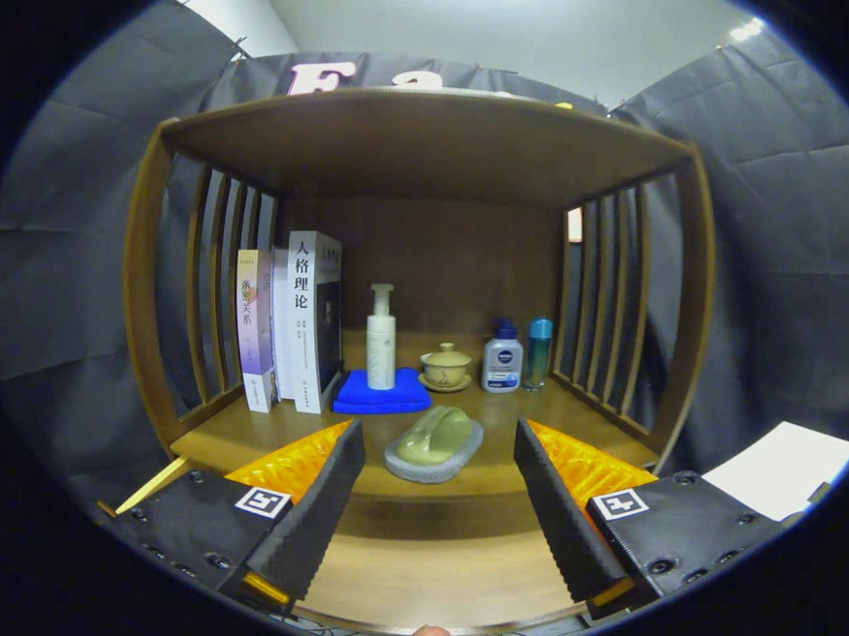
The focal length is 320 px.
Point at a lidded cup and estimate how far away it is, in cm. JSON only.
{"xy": [446, 367], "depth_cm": 46.2}
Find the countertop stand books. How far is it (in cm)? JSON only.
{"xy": [301, 325], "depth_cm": 35.6}
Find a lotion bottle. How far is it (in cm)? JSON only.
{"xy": [502, 360], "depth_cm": 47.5}
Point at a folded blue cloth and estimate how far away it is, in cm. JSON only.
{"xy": [383, 394], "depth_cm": 40.3}
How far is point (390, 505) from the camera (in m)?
0.212
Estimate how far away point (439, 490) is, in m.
0.236
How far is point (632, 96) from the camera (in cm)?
100.3
